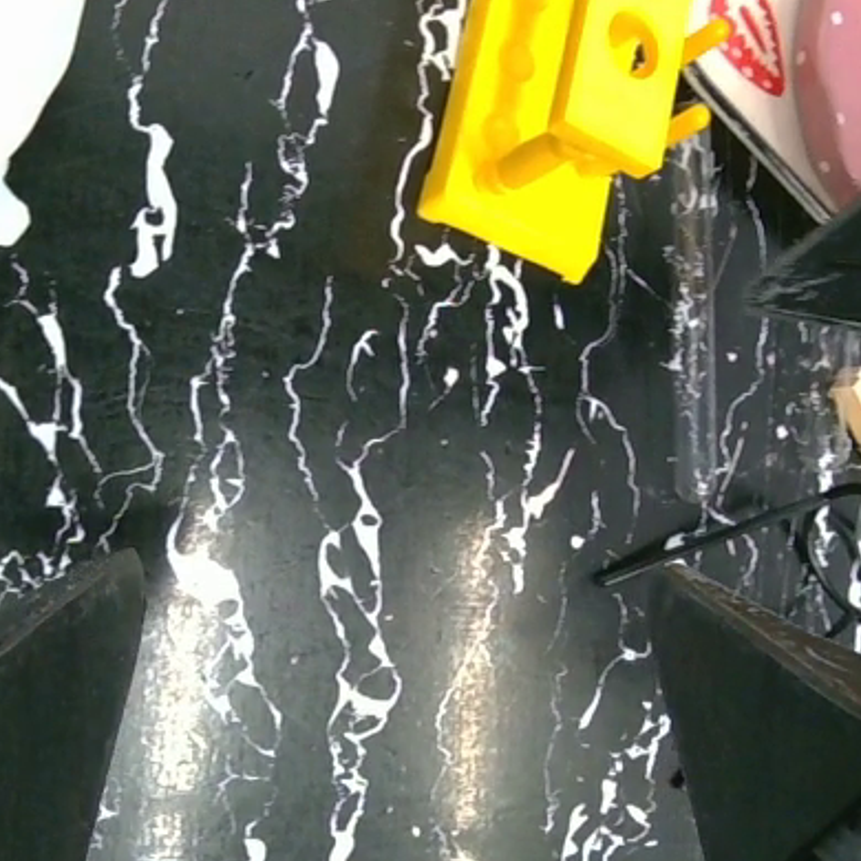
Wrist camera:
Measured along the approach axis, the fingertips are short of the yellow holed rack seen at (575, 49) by 18.2 cm.
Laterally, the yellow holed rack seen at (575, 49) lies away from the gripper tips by 5.1 cm right.
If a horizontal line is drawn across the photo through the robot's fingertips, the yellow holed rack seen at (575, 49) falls above it.
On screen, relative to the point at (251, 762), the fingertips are higher.
